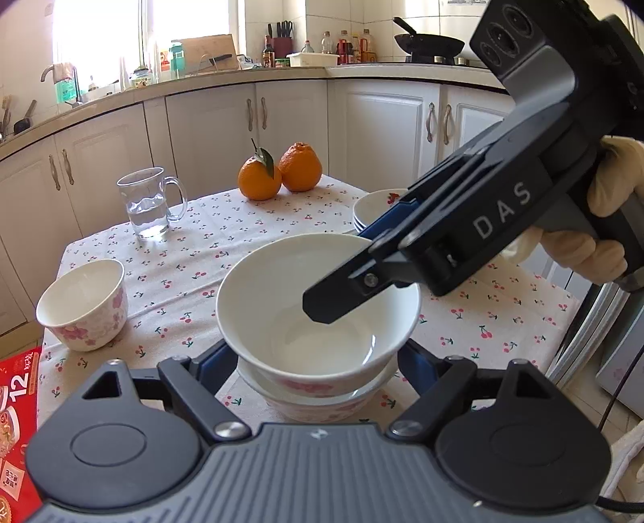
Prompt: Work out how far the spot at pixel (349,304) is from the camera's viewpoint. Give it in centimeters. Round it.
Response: around 12 cm

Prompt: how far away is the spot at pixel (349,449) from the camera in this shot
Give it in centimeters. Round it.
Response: around 5 cm

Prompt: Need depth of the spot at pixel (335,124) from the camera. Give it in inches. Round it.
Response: around 52 in

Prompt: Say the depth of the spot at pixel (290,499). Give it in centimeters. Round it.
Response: around 4 cm

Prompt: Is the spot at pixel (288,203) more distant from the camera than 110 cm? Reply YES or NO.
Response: NO

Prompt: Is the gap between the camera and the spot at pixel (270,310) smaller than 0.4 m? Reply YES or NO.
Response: YES

